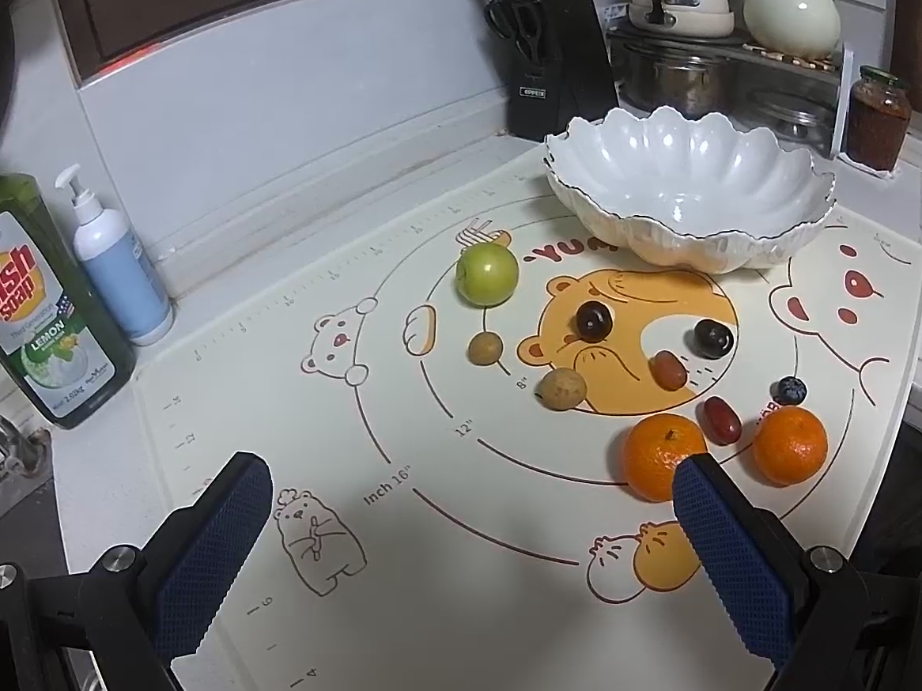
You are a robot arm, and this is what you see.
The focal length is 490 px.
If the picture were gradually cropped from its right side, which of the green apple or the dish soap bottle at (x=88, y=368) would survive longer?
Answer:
the dish soap bottle
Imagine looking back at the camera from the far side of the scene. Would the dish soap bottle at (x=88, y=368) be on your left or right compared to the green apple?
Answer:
right
